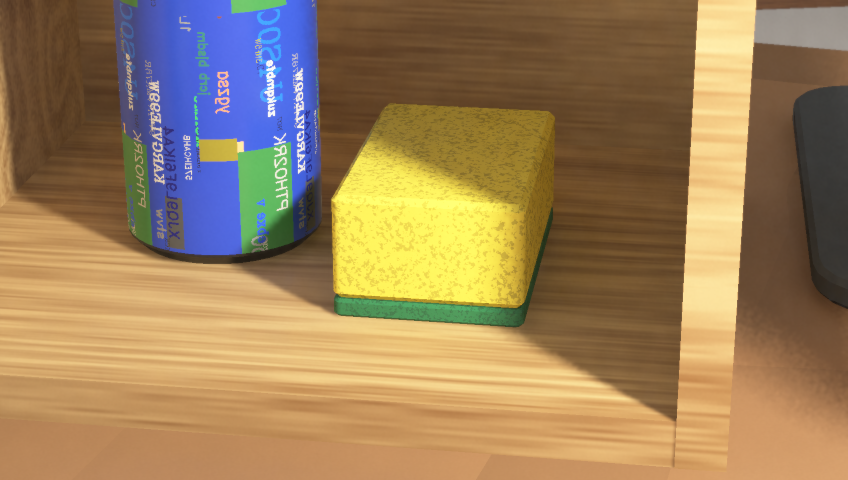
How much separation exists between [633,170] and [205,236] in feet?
0.573

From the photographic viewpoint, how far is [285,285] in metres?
0.625

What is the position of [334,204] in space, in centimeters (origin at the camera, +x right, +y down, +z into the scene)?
(-2.7, -1.1, 58.9)

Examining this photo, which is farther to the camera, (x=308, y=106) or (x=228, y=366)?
(x=308, y=106)

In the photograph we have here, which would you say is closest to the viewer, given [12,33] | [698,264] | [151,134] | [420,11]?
[698,264]

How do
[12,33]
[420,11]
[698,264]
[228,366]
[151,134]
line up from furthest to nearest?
1. [420,11]
2. [12,33]
3. [151,134]
4. [228,366]
5. [698,264]

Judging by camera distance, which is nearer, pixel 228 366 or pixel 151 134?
pixel 228 366

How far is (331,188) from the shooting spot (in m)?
0.705

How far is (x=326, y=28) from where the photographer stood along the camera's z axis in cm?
74.5

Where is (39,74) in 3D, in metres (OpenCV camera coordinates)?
(-0.142, -0.061, 0.720)

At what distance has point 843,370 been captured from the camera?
599 millimetres

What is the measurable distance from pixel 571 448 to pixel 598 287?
0.292 ft

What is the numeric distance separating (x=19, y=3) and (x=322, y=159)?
0.411 ft

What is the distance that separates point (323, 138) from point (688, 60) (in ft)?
0.470

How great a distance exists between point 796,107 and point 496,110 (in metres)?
0.194

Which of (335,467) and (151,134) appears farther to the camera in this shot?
(151,134)

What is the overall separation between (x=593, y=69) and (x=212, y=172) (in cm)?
17.7

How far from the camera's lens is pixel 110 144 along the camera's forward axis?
0.750 m

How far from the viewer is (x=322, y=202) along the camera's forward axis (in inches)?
27.26

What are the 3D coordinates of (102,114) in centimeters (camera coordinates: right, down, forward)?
(-12.8, -5.0, 77.4)

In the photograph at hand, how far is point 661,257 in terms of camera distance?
25.40 inches

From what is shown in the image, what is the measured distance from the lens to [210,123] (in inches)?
24.33

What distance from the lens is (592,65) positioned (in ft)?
2.409
